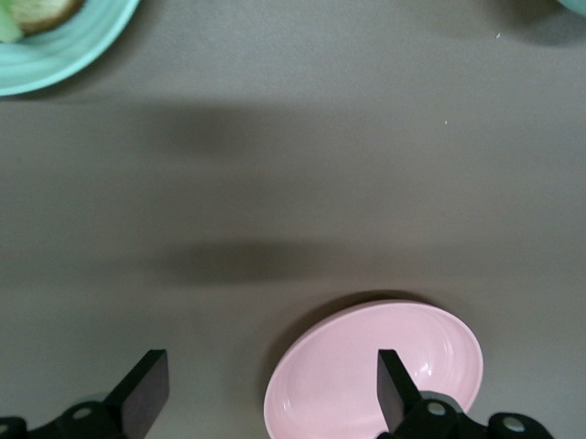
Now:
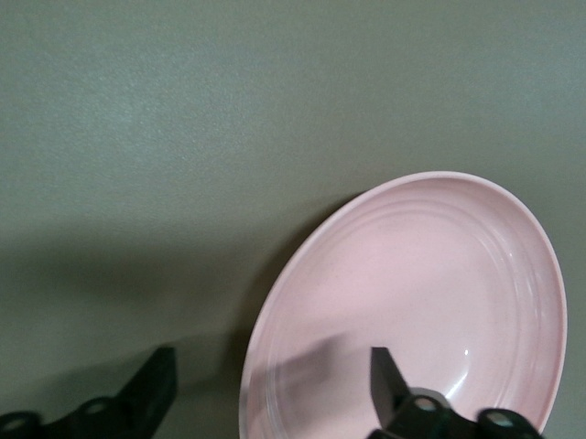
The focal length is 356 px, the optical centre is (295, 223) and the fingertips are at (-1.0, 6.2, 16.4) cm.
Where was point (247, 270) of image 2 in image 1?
[289, 318]
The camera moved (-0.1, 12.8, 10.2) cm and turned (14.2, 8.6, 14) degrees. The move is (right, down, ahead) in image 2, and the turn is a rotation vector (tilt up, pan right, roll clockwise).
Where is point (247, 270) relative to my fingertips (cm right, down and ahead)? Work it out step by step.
In image 1: (289, 318)
Lens distortion: small
Corrected for the turn = (289, 318) rotated by (-14.2, -8.6, -14) degrees = (269, 428)
Disparity in y = 428 - 270 = 158 px
Pixels from centre = 428 - 223 = 205 px
Depth = (focal length * move down - pixels from centre * move ahead) / disparity = (356 * 12.8 - 205 * 10.2) / 158 = (4556.8 - 2091) / 158 = 2465.8 / 158 = 15.6 cm
Right of the camera = (x - centre x) * depth / focal length = (247 - 295) * 15.6 / 356 = -2.1 cm
Down from the camera = (y - centre y) * depth / focal length = (270 - 223) * 15.6 / 356 = 2.1 cm
From the fingertips = (right, down, depth) - fingertips = (-2.1, 2.1, 15.6) - (-1.0, 6.2, 16.4) = (-1.1, -4.1, -0.8) cm
Is that point where the fingertips would close? no
